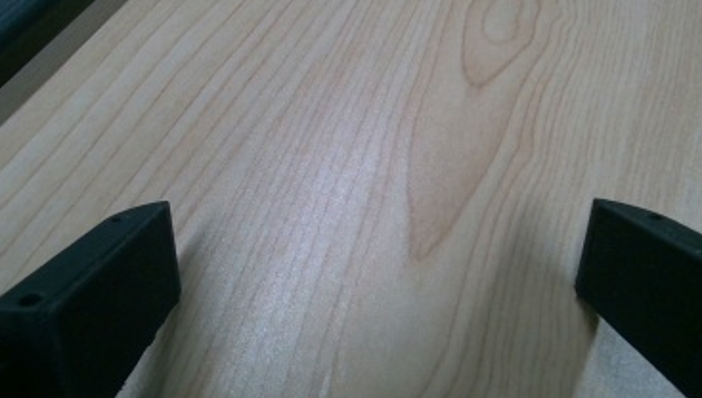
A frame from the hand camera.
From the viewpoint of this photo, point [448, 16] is 17.5 cm away.
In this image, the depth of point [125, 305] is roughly 6.8 cm.
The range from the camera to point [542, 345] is 11.8 cm.
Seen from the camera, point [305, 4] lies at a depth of 17.3 cm.
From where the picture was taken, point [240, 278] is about 12.1 cm away.
